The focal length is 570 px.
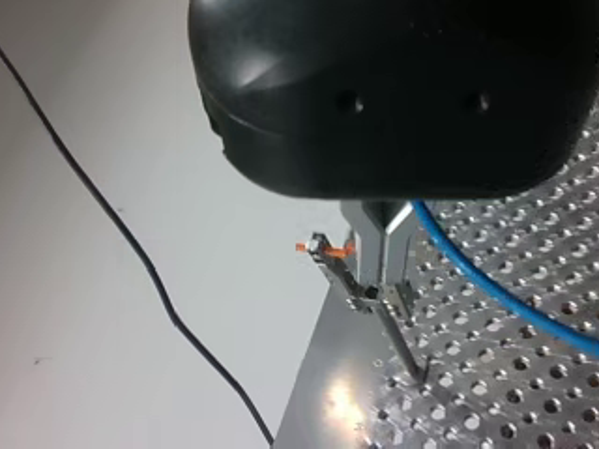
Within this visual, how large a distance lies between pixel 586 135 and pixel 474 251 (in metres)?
0.116

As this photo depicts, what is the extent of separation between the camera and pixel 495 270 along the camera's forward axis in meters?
0.358

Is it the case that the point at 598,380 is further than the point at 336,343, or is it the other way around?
the point at 336,343

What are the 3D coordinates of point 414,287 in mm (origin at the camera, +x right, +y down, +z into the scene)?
(76, 42, 372)

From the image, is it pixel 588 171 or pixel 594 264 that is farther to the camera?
pixel 588 171

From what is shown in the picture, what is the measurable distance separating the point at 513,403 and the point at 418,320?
2.95 inches

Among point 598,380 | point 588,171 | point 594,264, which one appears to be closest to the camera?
point 598,380

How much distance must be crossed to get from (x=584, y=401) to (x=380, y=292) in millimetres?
154

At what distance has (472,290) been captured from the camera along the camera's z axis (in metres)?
0.358

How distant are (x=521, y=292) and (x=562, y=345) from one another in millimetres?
40

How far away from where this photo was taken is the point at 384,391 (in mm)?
342

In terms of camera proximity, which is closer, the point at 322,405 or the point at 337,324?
the point at 322,405

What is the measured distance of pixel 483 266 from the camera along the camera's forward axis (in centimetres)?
36.1

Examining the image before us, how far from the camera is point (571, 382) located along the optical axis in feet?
1.019

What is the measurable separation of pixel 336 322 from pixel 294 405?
0.059 meters

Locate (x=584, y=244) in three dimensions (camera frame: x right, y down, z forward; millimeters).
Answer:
(179, 12, 347)

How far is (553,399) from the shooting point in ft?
1.017

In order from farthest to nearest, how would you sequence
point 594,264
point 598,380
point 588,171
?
point 588,171
point 594,264
point 598,380

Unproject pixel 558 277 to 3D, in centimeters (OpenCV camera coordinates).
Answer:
(16.0, 3.3, 34.2)

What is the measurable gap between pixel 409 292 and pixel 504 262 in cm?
13.8

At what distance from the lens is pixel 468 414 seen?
32.1 centimetres

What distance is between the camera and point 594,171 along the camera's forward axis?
372mm

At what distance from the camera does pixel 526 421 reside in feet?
1.033
